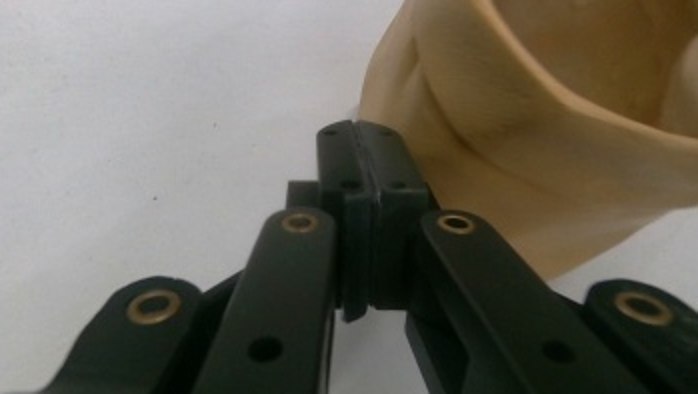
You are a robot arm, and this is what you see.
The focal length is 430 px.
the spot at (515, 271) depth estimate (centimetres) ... 6.9
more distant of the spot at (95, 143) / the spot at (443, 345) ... spot at (95, 143)
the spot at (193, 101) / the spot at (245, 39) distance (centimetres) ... 3.1
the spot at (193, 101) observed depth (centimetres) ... 13.9
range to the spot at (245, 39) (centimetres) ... 15.1
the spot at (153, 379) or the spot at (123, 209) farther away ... spot at (123, 209)
